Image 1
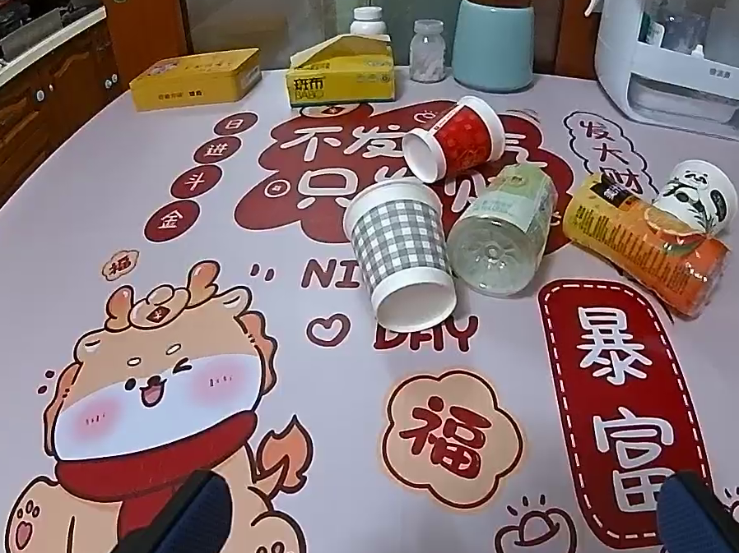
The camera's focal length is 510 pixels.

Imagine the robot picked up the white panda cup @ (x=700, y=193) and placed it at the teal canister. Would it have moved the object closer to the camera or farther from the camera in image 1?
farther
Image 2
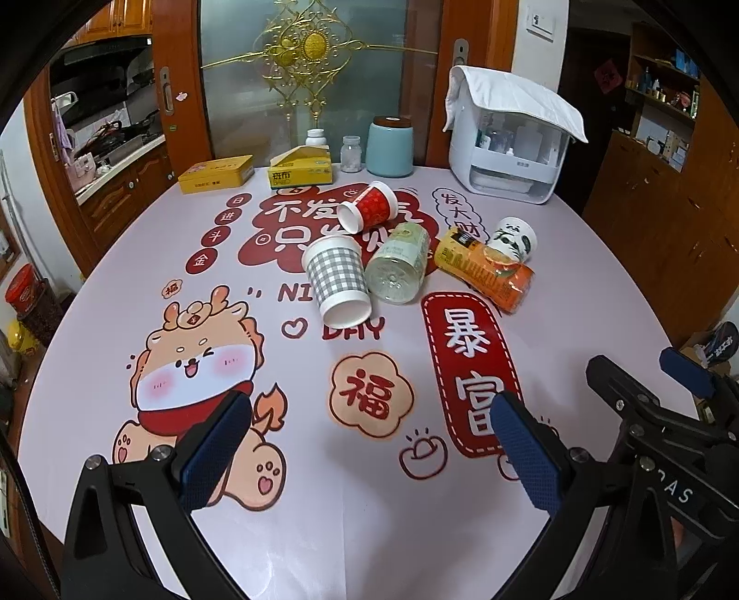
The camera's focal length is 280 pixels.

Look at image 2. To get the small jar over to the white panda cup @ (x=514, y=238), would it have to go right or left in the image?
right
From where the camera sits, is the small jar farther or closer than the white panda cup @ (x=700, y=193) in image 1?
farther
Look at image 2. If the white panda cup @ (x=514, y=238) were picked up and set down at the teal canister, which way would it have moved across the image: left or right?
left
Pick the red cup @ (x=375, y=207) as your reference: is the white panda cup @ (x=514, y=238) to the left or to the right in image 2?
right
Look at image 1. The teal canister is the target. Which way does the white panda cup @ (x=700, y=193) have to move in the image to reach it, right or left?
left
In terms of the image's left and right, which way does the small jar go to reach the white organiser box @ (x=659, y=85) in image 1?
right
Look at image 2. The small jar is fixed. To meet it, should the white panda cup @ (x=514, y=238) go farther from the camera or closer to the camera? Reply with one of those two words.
farther
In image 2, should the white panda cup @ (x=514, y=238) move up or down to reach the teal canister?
up
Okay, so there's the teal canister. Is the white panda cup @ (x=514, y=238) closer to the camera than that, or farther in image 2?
closer
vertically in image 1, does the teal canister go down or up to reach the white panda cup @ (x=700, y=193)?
down
